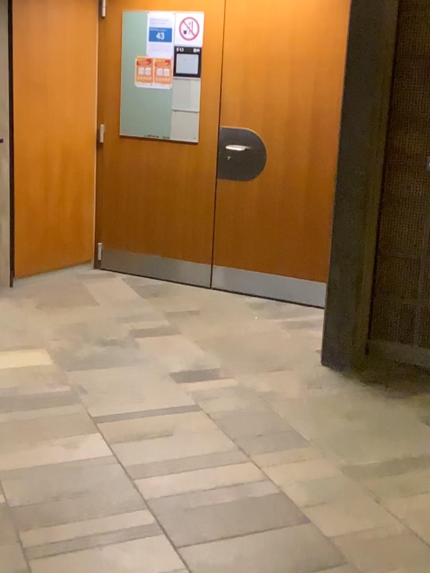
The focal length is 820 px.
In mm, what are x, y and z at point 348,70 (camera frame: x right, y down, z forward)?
(663, -1077, 4022)

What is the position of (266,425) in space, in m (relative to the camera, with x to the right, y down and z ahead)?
(0.23, 0.60, 3.62)

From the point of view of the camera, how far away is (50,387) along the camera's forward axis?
3.88m

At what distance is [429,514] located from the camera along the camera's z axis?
117 inches

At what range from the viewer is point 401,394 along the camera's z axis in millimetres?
4058

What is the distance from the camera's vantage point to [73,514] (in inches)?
111

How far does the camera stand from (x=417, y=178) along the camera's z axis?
4.31 metres

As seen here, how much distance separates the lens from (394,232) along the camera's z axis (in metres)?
4.43

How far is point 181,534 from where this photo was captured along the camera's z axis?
275 centimetres

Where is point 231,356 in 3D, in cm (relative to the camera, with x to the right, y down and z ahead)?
(9, 38, 448)

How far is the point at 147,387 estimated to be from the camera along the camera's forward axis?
3.98 meters

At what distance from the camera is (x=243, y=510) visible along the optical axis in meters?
2.92
